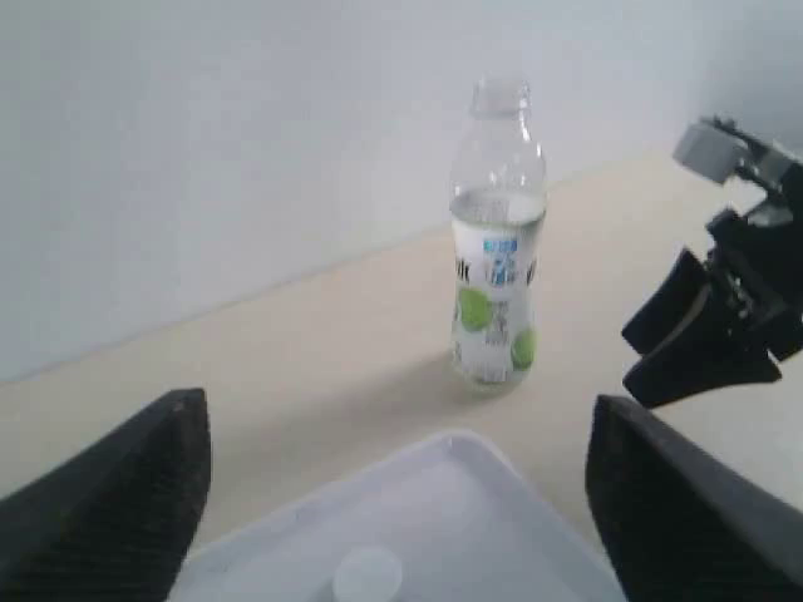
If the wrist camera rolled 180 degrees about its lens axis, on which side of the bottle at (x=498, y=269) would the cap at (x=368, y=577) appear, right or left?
Right
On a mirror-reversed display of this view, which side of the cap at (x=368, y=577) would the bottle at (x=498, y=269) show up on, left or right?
Left
